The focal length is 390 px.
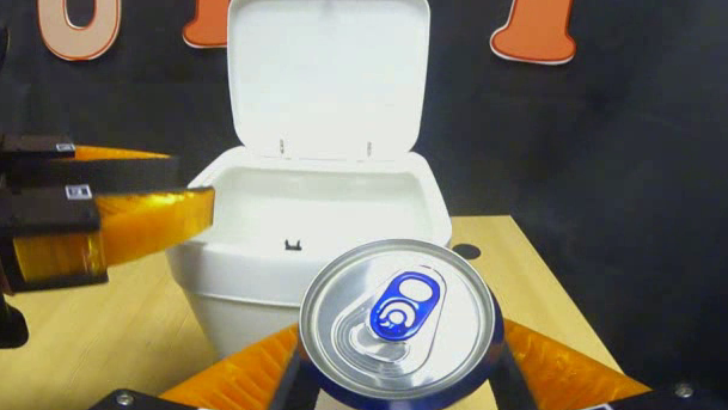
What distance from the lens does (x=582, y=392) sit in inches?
3.31

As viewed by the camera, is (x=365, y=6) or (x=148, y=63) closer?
(x=365, y=6)

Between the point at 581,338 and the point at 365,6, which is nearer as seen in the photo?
the point at 365,6

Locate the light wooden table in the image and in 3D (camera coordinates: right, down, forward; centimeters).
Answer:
(132, 330), at (-33.6, 21.6, 45.2)

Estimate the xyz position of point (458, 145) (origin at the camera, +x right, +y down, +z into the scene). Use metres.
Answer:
(0.168, -0.119, 0.656)

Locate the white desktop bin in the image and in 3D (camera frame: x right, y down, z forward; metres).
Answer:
(311, 222), at (-0.060, 0.024, 0.434)

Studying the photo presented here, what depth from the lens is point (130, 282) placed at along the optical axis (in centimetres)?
54.0

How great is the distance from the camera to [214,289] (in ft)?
0.784

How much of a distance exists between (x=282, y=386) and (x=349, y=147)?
308mm

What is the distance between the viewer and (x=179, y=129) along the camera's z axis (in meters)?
0.655

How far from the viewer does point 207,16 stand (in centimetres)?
49.4

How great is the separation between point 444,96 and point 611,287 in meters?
0.671

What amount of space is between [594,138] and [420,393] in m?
0.682

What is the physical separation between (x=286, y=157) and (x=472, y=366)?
323 mm

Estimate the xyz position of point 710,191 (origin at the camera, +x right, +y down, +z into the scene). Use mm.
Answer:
(693, -1, 534)

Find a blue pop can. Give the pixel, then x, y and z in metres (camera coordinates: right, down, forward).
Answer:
[401, 324], at (0.011, 0.045, 0.119)

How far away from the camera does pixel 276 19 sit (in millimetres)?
302

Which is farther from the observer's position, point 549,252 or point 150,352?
point 549,252

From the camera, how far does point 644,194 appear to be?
0.618 m

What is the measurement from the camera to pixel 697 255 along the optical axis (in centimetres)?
57.0
